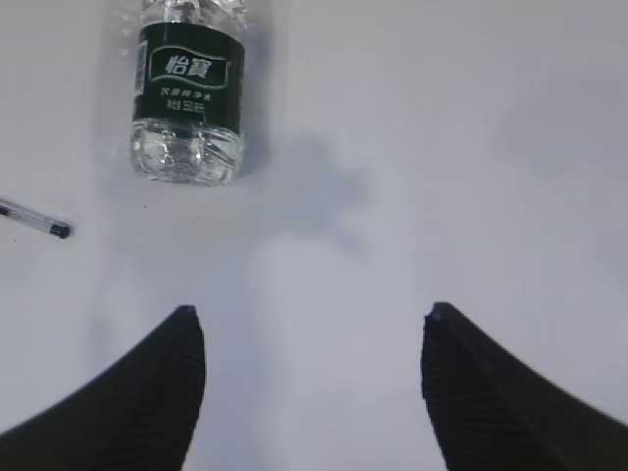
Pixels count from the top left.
### Is the pen seen at 14,211 located on the left relative to the gripper in this image?
Yes

### What's the approach-axis offset to the bottle seen at 186,141 from the fingertips? (in cm)
16.3

### Where is the bottle seen at 186,141 left-right relative to the gripper fingers, and how far? (in cm) Use signs: + is right.
-6.6

### how much further does the gripper need to advance to be level with the pen seen at 14,211
(in cm)
19.4

